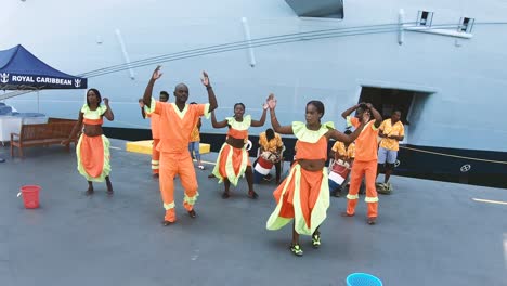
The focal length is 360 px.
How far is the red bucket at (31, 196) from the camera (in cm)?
452.3
